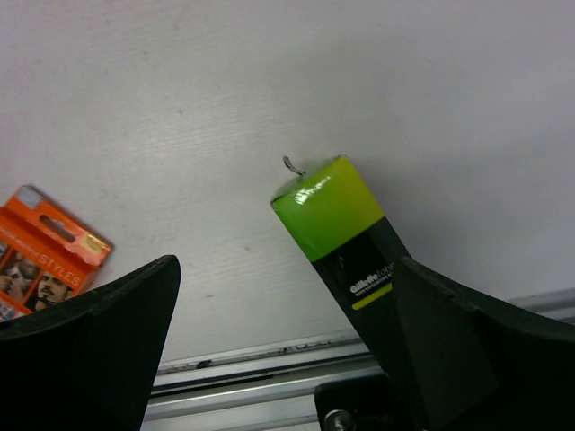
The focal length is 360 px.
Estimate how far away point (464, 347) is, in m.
0.087
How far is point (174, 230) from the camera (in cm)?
31.7
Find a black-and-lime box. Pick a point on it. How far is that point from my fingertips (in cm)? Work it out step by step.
Where the fingertips would meet: at (278, 258), depth ~ 14.9 cm
Black-and-lime box: at (326, 206), depth ~ 20.6 cm
Forward = object depth - fingertip depth = 20.6 - 14.9 = 5.7 cm
Right of the fingertips ~ 2.7 cm
Down from the fingertips ~ -2.3 cm
Distance = sqrt(forward**2 + right**2 + down**2) = sqrt(5.7**2 + 2.7**2 + (-2.3)**2) = 6.7 cm
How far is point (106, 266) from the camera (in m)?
0.324
